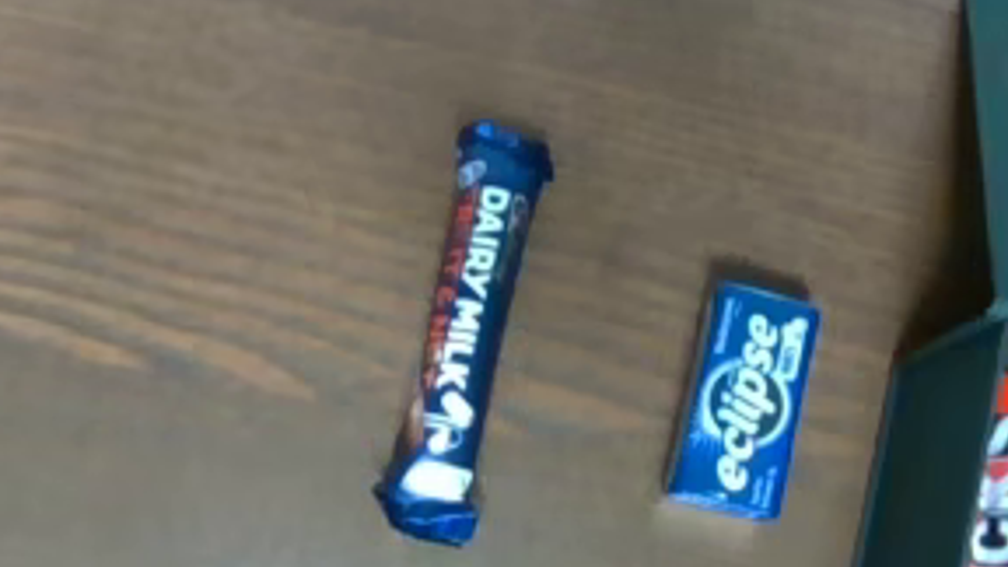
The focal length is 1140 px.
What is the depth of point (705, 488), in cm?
38.8
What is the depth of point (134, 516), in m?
0.391
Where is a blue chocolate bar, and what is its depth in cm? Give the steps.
Pixel: (726, 467)
Edges: (721, 508), (769, 293)
Size in pixels = √((769 - 721)² + (508 - 293)²) = 220 px
Actual size ≈ 7.7 cm
Distance from the camera = focal length · actual size / size in pixels = 1140 · 7.7 / 220 = 39.9 cm
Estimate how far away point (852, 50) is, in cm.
44.4
